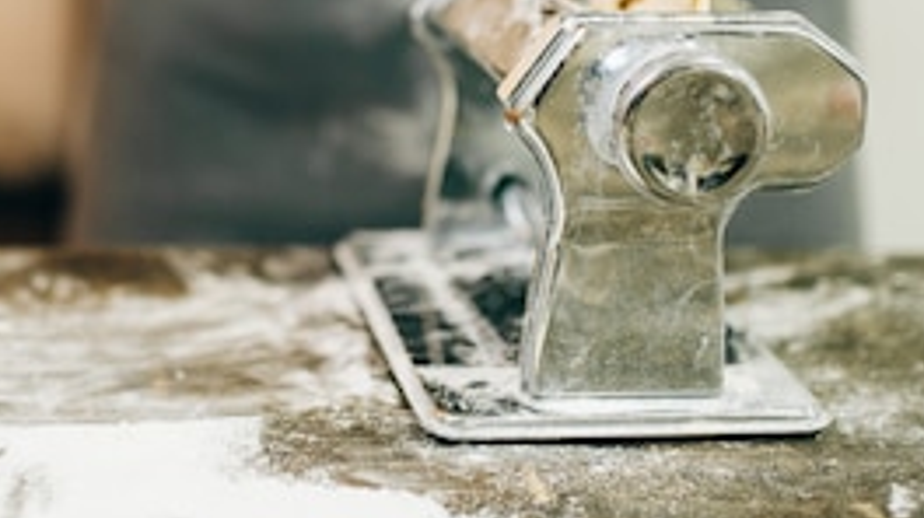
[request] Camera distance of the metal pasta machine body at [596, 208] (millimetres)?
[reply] Approx. 887 millimetres
